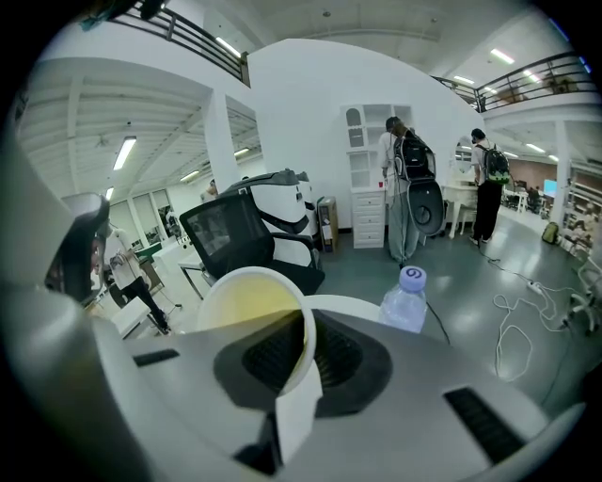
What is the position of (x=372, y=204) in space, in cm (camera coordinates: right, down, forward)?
(75.8, -40.0, 152.6)

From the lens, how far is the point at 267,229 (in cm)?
95.4

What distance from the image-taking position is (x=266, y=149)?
1.999 meters

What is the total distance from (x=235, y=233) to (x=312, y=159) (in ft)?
5.525

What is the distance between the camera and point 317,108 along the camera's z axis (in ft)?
5.167

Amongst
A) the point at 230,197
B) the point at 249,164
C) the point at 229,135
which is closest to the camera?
the point at 230,197

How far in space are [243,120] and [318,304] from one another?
3575mm

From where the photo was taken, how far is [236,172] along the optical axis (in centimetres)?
148.0

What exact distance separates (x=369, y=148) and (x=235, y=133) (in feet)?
10.468

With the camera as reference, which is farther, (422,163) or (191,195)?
(191,195)

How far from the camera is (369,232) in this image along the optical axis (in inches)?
66.07

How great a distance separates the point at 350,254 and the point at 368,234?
337 mm

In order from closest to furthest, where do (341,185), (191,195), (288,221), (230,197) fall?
(230,197)
(288,221)
(341,185)
(191,195)

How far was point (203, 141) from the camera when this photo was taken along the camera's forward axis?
2548 mm

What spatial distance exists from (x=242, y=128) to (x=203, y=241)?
3.439 meters

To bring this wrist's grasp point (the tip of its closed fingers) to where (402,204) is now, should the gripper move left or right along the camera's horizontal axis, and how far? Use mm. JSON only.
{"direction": "right", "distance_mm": 897}

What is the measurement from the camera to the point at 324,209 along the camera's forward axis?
1.589 meters

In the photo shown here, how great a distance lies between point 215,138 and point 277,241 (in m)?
1.383

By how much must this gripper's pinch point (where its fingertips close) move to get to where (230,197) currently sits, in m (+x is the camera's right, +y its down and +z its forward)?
(-0.493, -0.329, 0.734)

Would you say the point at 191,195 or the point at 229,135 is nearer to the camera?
the point at 229,135

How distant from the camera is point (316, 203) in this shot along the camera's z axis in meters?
2.163

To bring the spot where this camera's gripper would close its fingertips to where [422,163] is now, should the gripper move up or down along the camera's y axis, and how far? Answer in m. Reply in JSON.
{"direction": "up", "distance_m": 0.654}

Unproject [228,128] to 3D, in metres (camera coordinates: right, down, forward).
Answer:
(-0.925, -1.296, 1.273)

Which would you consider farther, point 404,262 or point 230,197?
point 404,262

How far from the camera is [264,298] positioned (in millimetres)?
123

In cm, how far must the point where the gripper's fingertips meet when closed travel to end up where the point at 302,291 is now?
66.0

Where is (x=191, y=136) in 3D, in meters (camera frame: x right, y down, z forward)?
(-2.303, -2.057, 1.959)
